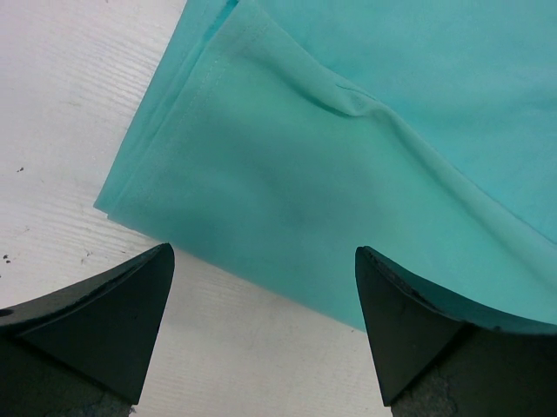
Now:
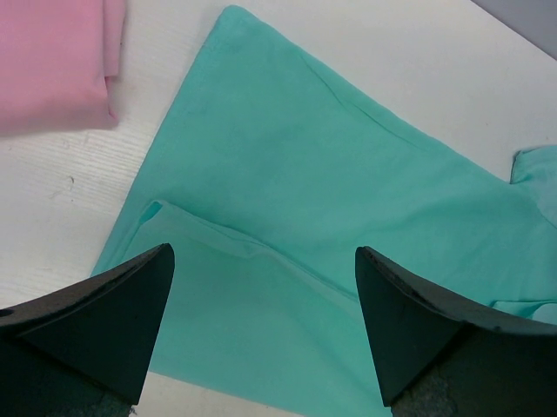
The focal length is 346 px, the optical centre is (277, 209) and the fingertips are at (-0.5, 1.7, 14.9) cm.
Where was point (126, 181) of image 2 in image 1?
out of view
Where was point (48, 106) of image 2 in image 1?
out of view
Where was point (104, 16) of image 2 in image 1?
out of view
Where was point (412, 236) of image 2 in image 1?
out of view
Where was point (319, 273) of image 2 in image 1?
[448, 158]
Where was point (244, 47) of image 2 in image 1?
out of view
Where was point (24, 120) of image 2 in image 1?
out of view
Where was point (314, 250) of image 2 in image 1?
[444, 123]
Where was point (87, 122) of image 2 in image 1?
out of view
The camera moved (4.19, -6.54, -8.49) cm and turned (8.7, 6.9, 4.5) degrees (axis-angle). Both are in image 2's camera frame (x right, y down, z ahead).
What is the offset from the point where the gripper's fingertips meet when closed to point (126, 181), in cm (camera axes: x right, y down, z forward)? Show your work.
Same point in image 1: out of view, so can't triangulate
Estimated depth ~ 26.7 cm
Right of the camera = (x - centre x) * depth / focal length = (126 - 277) * 26.7 / 346 = -11.7 cm
Down from the camera = (y - centre y) * depth / focal length = (181 - 209) * 26.7 / 346 = -2.2 cm
Offset = (right, down, depth) - fingertips = (-11.7, -2.2, 26.7) - (-0.5, 1.7, 14.9) = (-11.2, -3.9, 11.8) cm
Between the fingers? no
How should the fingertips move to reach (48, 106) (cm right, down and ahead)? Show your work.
Same point in image 1: out of view, so can't triangulate
Estimated depth ~ 21.6 cm
Right of the camera ~ -14.5 cm
Down from the camera ~ -6.5 cm
Offset = (right, down, depth) - fingertips = (-14.5, -6.5, 21.6) - (-0.5, 1.7, 14.9) = (-14.0, -8.2, 6.7) cm
Between the fingers? no
